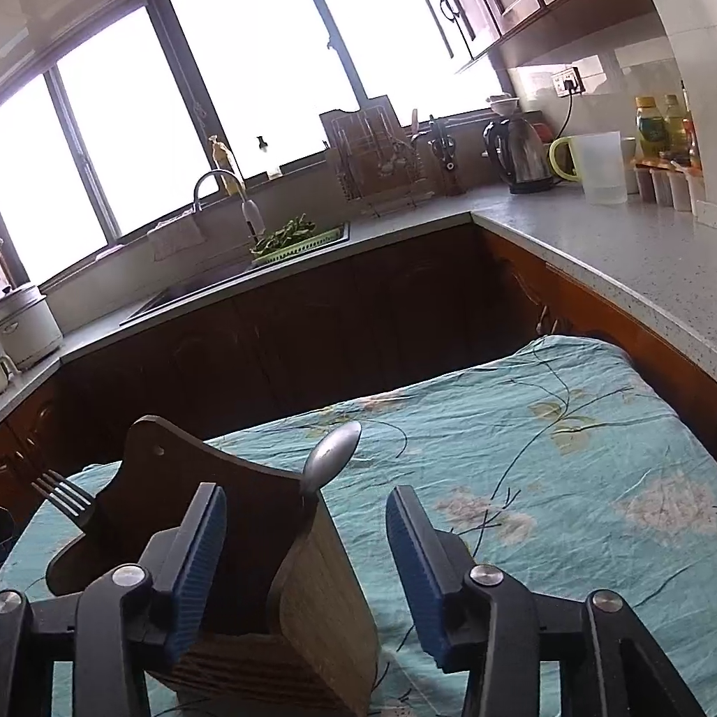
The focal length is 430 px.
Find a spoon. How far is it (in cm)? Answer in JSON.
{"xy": [331, 456], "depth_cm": 15.9}
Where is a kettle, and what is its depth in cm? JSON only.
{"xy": [516, 156], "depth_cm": 94.4}
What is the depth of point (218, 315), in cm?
116.7
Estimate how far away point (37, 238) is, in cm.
179.6
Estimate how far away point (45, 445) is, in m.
1.156
